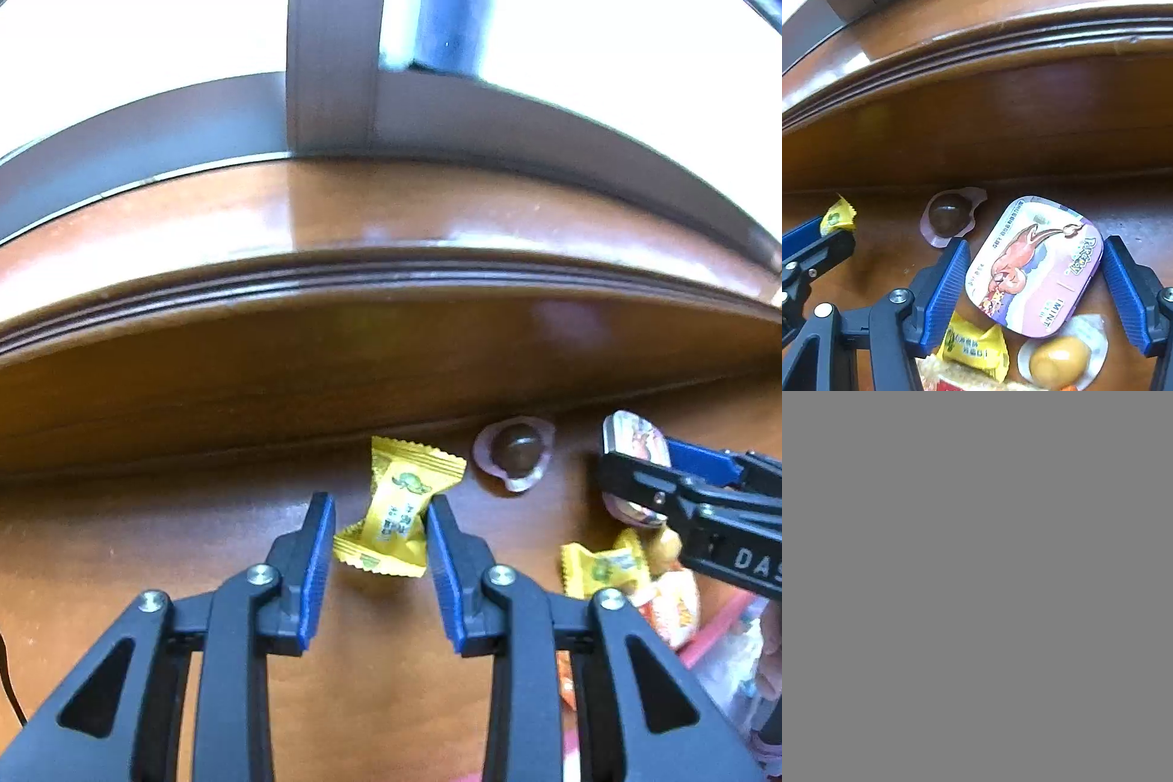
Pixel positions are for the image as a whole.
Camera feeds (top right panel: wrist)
[request] How far off is the spot at pixel 1131,108 from whoever took this picture? No need to be exact. Tell me briefly.
[reply] The depth of the spot at pixel 1131,108 is 4 in.
[request] Tell me how far into the scene the pink wrapper @ 947,217 sits, measured from the camera. No need to be exact. Use a full sentence.
[reply] The distance between the camera and the pink wrapper @ 947,217 comes out to 7 in.
[request] Find the distance between the flat purple mint tin @ 1037,265 and the camera. No need to be exact. Use a full sentence.
[reply] The estimated depth of the flat purple mint tin @ 1037,265 from the camera is 4 in.
[request] Tell me the distance from the viewpoint to the spot at pixel 1036,126. No need to be exact. Use a full sentence.
[reply] The distance between the camera and the spot at pixel 1036,126 comes out to 5 in.
